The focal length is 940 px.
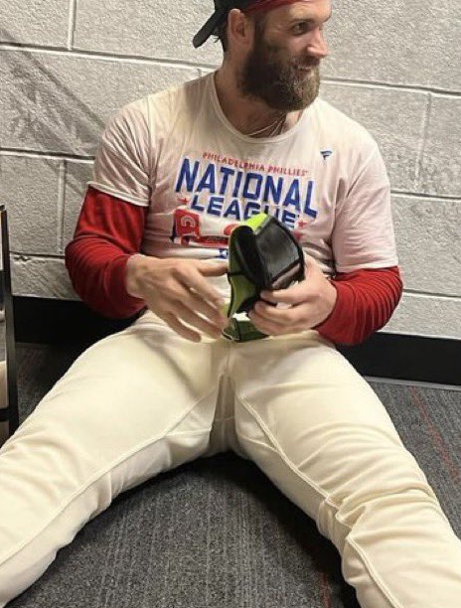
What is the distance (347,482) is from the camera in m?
1.44

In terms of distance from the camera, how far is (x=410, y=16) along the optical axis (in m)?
2.10

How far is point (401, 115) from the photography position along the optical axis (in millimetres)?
2154

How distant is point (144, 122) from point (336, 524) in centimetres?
82

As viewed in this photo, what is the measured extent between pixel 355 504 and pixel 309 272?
1.37 feet

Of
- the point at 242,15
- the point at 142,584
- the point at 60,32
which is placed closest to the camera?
the point at 142,584

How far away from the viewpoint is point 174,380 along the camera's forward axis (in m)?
1.59

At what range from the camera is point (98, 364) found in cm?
157

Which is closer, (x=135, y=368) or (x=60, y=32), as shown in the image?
(x=135, y=368)

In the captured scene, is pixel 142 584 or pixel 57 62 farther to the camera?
pixel 57 62

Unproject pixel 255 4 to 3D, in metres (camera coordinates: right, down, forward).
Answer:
(0.05, -0.54, 1.65)

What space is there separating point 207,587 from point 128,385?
0.33 m

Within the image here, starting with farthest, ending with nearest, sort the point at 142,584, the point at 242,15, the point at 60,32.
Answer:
the point at 60,32, the point at 242,15, the point at 142,584

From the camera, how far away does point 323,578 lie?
1.45 meters

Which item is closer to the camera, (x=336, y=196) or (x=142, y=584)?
(x=142, y=584)

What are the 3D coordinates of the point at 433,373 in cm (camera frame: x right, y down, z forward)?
(50, 17, 234)

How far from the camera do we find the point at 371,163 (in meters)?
1.81

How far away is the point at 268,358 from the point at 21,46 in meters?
0.99

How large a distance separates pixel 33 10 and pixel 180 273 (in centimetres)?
91

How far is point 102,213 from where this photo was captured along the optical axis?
1.76 meters

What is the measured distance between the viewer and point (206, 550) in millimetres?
1506

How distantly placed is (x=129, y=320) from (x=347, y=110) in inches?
28.3

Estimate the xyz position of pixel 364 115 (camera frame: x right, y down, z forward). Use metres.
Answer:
(0.31, -0.44, 2.15)
